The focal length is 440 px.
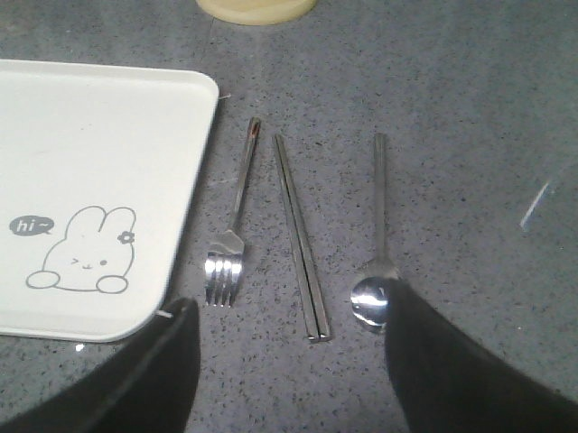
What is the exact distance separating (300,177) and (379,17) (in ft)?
0.869

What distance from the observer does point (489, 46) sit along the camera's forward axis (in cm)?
47.8

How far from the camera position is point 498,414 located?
0.209 feet

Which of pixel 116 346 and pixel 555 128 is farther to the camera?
pixel 555 128

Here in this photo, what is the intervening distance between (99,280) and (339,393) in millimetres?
169

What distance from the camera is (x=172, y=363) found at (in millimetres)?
92

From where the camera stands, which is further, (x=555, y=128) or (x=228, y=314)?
(x=555, y=128)

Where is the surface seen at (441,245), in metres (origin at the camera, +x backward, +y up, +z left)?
(-0.319, -0.028, -0.111)

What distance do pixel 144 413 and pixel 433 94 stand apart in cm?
41.2

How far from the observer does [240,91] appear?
42.6cm

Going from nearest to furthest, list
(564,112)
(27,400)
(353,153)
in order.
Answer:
(27,400) < (353,153) < (564,112)

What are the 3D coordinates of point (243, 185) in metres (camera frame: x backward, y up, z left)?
(-0.351, 0.016, 0.034)

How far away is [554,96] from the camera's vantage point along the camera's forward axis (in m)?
0.427

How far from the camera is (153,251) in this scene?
311mm

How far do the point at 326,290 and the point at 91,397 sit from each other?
23.4 cm

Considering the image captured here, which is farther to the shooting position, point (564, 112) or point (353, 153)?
point (564, 112)

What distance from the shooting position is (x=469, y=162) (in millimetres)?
371

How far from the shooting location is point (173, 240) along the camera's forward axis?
0.303 metres

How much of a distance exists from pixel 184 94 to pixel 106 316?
0.222 metres

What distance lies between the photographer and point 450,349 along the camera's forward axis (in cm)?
8.4

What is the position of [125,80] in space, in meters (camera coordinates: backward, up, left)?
(-0.427, 0.120, 0.153)

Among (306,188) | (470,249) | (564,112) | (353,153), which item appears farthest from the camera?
(564,112)

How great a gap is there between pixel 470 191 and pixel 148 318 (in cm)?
25.5
